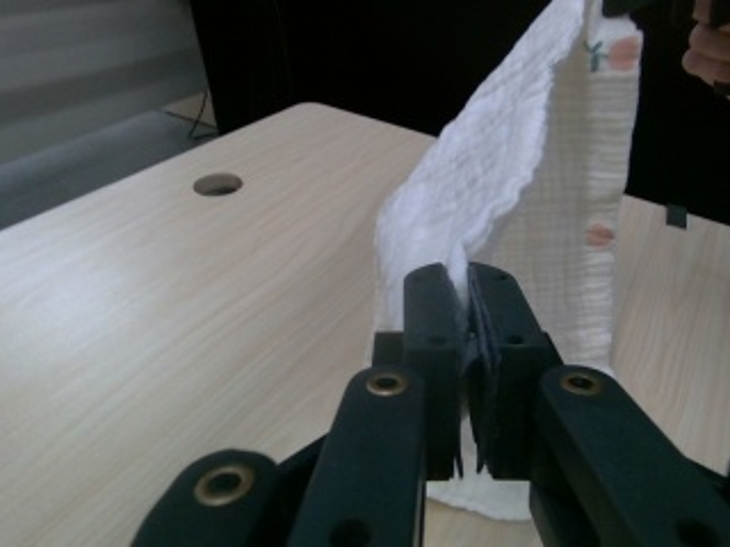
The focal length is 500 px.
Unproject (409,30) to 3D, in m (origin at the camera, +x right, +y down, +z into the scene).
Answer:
(0.090, -0.485, 0.982)

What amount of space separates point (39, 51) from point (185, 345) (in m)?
1.37

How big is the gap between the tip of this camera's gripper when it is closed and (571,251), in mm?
106

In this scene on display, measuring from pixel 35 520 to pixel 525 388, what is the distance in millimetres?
287

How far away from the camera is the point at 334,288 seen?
0.40 m

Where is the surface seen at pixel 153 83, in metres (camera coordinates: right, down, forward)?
(-0.678, -0.617, 1.661)

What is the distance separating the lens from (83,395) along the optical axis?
0.32 m

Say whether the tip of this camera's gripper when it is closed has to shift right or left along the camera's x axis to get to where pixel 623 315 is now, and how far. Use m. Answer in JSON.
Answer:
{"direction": "right", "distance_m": 0.189}

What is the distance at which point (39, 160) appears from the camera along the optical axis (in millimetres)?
1562

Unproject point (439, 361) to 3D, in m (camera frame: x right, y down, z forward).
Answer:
(0.012, 0.014, 0.076)

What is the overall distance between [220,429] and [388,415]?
0.869ft

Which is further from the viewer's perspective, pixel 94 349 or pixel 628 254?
pixel 628 254

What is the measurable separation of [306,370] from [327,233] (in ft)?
0.54

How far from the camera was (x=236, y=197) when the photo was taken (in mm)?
512

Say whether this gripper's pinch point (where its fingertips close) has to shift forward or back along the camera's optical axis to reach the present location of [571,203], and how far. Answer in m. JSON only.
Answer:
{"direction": "forward", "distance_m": 0.086}

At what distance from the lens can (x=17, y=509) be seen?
267mm

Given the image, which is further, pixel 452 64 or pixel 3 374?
pixel 452 64

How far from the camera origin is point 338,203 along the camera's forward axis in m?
0.51

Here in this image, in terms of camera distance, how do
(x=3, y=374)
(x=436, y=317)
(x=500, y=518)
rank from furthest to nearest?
(x=3, y=374)
(x=500, y=518)
(x=436, y=317)

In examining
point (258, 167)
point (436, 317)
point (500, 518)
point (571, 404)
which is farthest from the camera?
point (258, 167)

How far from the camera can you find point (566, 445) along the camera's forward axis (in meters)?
0.06

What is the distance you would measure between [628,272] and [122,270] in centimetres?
43.3

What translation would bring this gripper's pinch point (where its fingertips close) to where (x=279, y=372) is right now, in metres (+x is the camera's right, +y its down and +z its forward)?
(-0.076, 0.059, 0.225)

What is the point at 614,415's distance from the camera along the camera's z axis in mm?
61

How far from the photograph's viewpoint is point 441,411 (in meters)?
0.08

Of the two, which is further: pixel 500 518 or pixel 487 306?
pixel 500 518

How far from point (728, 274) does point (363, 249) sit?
336mm
